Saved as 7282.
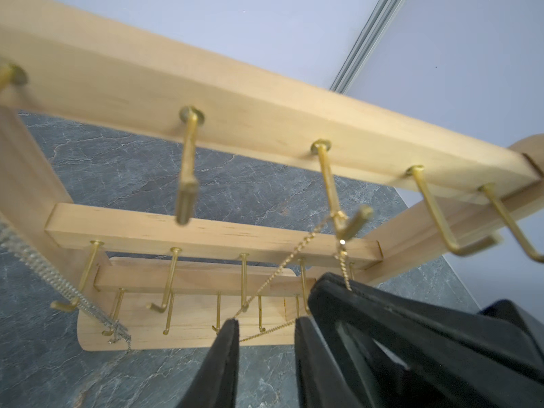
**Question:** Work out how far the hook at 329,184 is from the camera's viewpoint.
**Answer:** Approximately 6.7 cm.

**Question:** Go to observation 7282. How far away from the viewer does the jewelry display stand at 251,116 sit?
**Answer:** Approximately 6.7 cm.

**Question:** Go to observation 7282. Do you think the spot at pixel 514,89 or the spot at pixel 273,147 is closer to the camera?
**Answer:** The spot at pixel 273,147.

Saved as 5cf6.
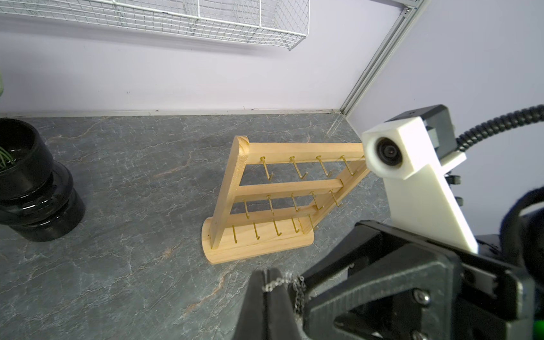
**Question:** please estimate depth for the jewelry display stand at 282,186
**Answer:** Approximately 34.7 cm.

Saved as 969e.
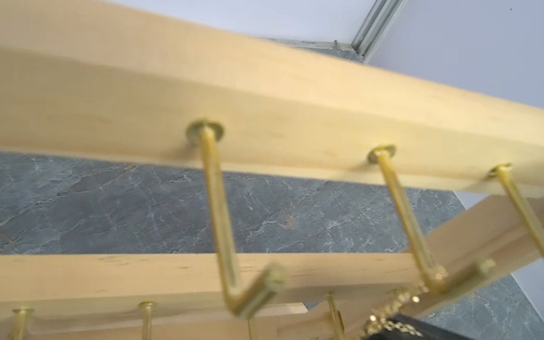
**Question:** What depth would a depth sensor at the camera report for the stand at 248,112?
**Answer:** Approximately 6.6 cm.

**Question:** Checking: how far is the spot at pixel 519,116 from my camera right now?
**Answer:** Approximately 9.3 cm.

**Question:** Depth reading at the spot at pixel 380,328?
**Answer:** Approximately 9.8 cm.

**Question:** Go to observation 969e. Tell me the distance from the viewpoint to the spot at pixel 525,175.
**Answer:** Approximately 10.2 cm.

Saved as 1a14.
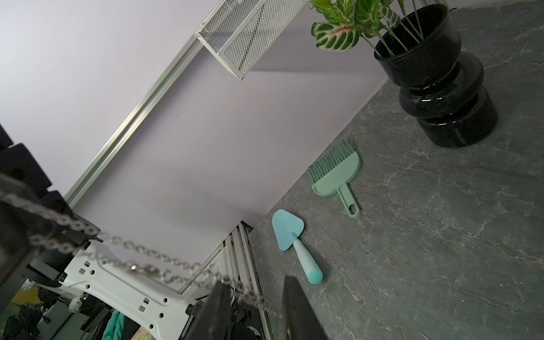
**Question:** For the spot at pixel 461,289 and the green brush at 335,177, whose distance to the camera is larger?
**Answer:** The green brush at 335,177.

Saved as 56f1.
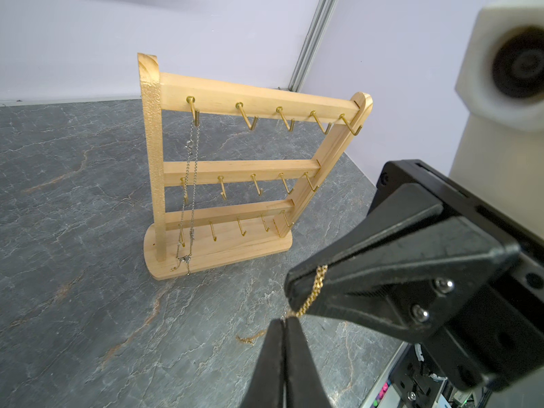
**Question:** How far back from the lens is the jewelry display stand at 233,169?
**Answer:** Approximately 27.0 cm.

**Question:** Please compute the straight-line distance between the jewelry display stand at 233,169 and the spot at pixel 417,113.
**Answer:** Approximately 56.9 cm.

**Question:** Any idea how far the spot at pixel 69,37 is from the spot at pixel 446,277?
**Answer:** Approximately 65.5 cm.

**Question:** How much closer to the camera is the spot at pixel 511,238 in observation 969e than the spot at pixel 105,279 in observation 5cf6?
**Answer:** 20.2 cm.

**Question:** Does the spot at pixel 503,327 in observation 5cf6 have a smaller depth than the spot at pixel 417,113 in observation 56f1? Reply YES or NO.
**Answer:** YES.

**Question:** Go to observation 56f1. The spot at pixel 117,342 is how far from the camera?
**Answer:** Approximately 29.5 cm.

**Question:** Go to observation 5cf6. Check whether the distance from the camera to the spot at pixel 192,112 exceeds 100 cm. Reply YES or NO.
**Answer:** NO.

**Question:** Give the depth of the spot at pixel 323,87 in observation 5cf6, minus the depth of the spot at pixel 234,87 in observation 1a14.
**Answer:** 24.5 cm.

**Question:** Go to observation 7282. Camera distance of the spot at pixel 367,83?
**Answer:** Approximately 63.8 cm.

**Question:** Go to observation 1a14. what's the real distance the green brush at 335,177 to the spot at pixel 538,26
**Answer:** Approximately 38.8 cm.

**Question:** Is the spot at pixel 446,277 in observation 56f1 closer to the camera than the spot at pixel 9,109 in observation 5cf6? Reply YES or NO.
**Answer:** YES.

